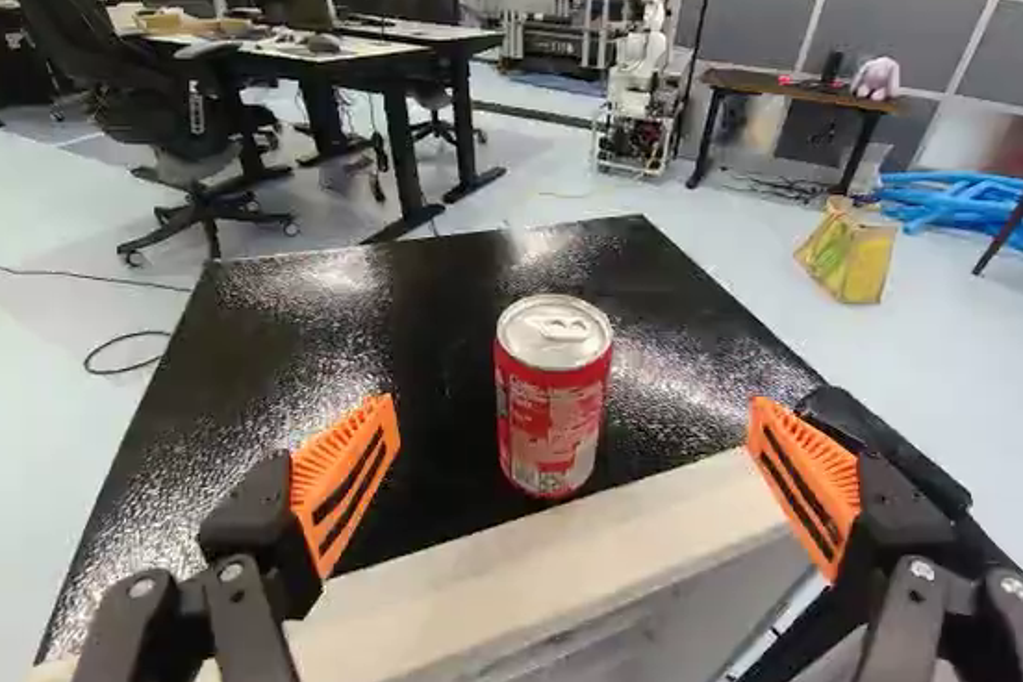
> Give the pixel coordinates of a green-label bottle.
Green-label bottle not visible
> For my lab report, what is the width of the red drink can?
Around 5.2 cm
> Locate a yellow bag with one point.
849,249
